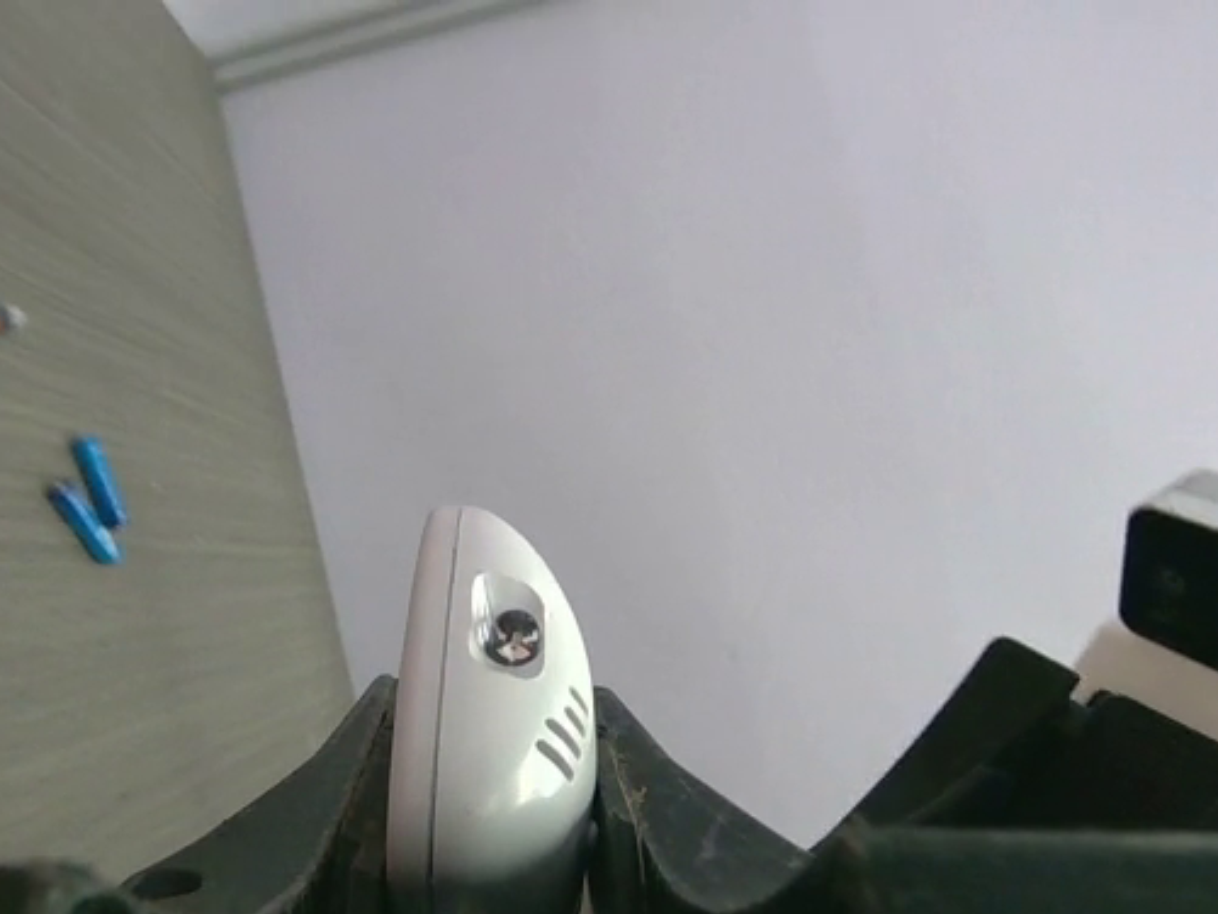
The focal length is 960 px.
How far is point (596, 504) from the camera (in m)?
0.789
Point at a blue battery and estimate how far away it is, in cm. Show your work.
Position in the image: (91, 460)
Edges: (82, 435), (115, 529)
Apparent size = √((115 − 82)² + (529 − 435)²) = 100 px
Real size ≈ 4.3 cm
Distance = focal length × real size / apparent size = 960 × 4.3 / 100 = 41.3 cm
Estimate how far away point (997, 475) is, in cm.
76.8
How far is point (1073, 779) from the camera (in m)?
0.228
